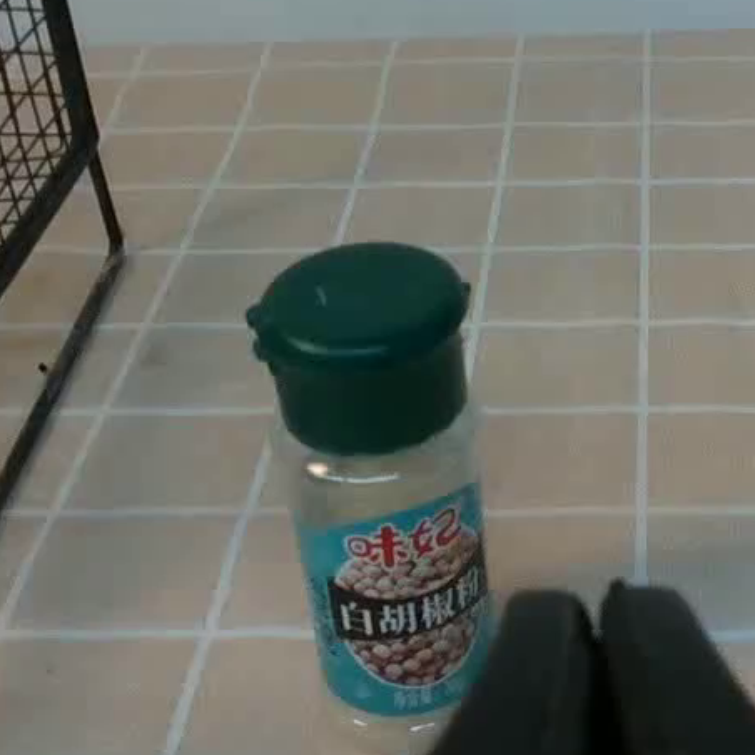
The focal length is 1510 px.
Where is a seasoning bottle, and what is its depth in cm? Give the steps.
Location: (380, 483)
Edge pixels: (293, 496), (478, 481)
Apparent size = sqrt((478 - 293)**2 + (496 - 481)**2) = 186 px
True size ~ 3.6 cm
Depth = focal length * true size / apparent size = 1510 * 3.6 / 186 = 29.2 cm
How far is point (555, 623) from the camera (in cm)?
10.7
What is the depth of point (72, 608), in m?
0.359
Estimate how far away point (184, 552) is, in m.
0.372
